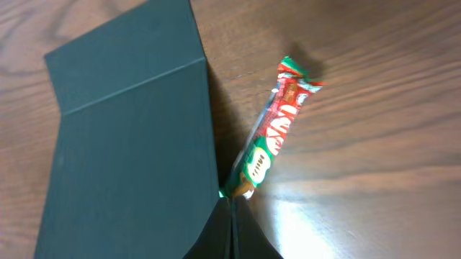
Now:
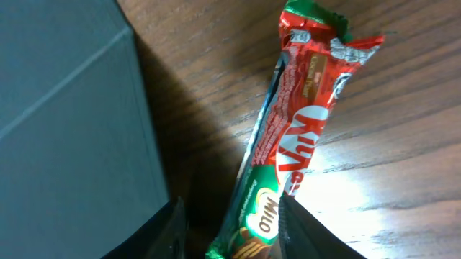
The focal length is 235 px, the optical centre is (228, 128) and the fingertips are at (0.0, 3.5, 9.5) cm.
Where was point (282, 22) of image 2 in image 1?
[280, 68]
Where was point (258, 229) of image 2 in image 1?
[251, 174]
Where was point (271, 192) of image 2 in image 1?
[263, 151]
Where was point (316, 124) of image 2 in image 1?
[290, 115]
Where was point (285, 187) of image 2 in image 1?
[271, 149]
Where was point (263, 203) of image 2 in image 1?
[257, 158]
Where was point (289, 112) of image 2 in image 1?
[278, 107]
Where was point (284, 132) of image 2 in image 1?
[274, 117]
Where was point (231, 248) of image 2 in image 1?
[233, 187]
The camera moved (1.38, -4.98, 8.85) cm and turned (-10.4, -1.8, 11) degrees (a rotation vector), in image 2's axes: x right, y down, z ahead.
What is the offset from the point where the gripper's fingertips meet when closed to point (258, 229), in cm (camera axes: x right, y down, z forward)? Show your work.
Same point in image 1: (251, 174)
Lens distortion: small
With the camera's turn undone = (251, 174) rotated by (10.4, 1.8, -11) degrees = (262, 125)
Parallax in y = 125 - 229 = -104 px
Pixels from centre = 125 - 128 = -3 px
Depth = (focal length · move down - pixels from centre · move ahead) / parallax = (235 · (-4.98) - (-3) · 8.85) / (-104) = (-1170.3 - (-26.55)) / (-104) = -1143.75 / (-104) = 11.0 cm
Right of the camera = (x - centre x) · depth / focal length = (258 - 228) · 11.0 / 235 = 1.4 cm
Down from the camera = (y - centre y) · depth / focal length = (229 - 128) · 11.0 / 235 = 4.7 cm
From the fingertips = (right, down, depth) - fingertips = (1.4, 4.7, 11.0) - (0.0, 3.5, 9.5) = (1.4, 1.2, 1.5) cm
Between the fingers? no
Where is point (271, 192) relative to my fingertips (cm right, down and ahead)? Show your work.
Same point in image 1: (263, 151)
Lens distortion: small
With the camera's turn undone = (263, 151) rotated by (10.4, 1.8, -11) degrees = (270, 101)
Parallax in y = 101 - 192 = -91 px
Pixels from centre = 101 - 128 = -27 px
Depth = (focal length · move down - pixels from centre · move ahead) / parallax = (235 · (-4.98) - (-27) · 8.85) / (-91) = (-1170.3 - (-238.95)) / (-91) = -931.35 / (-91) = 10.2 cm
Right of the camera = (x - centre x) · depth / focal length = (271 - 228) · 10.2 / 235 = 1.9 cm
Down from the camera = (y - centre y) · depth / focal length = (192 - 128) · 10.2 / 235 = 2.8 cm
From the fingertips = (right, down, depth) - fingertips = (1.9, 2.8, 10.2) - (0.0, 3.5, 9.5) = (1.9, -0.7, 0.7) cm
Between the fingers? maybe
